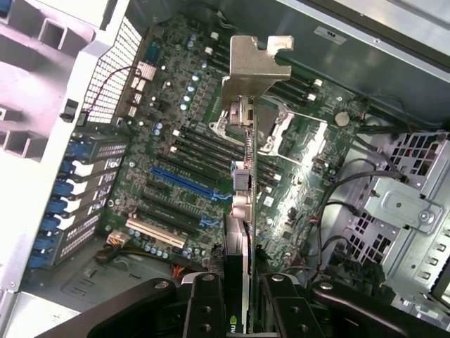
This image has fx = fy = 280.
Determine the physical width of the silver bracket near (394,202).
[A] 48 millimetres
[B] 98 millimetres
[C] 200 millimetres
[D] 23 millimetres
A
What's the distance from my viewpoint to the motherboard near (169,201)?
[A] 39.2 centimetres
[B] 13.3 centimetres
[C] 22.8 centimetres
A
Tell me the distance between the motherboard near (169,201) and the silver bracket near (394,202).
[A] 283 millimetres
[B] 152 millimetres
A
